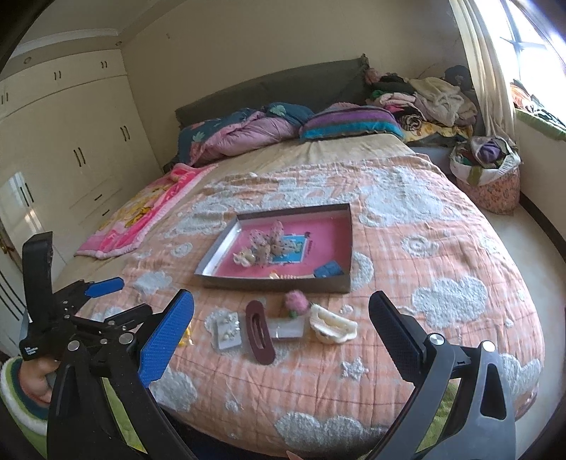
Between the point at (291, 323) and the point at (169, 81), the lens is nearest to the point at (291, 323).
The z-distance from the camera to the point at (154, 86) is 2.00 meters.
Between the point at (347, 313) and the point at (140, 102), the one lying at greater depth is the point at (140, 102).
